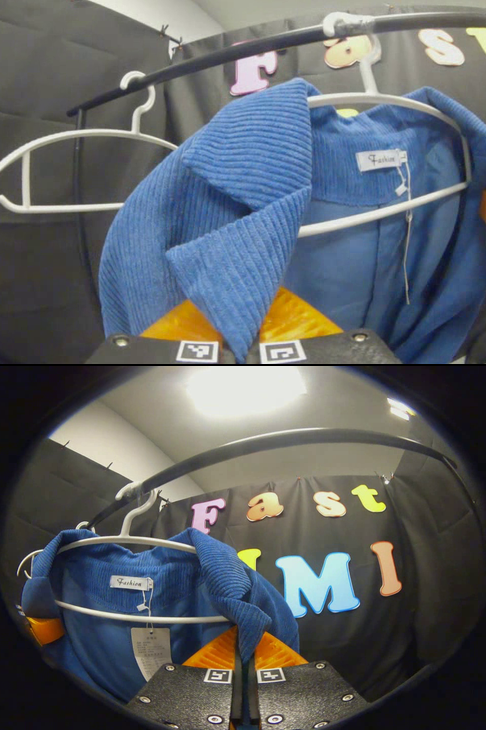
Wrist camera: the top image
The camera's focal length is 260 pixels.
- Is it the hanging tag seen at (407,256) or the spot at (94,59) that's farther from the camera?
- The spot at (94,59).
- Distance to the spot at (398,247) exceeds distance to the spot at (152,249) by how much? No need to be exact.
- 7 cm.
- Could you estimate how far the spot at (120,43) is from the camera? No need to be exact.
- 94 cm.
- Please report the distance between the lens and the spot at (161,7). No need to be exact.
- 142 cm.
- Quick one: depth of the spot at (330,267)? No need to be exact.
- 18 cm.
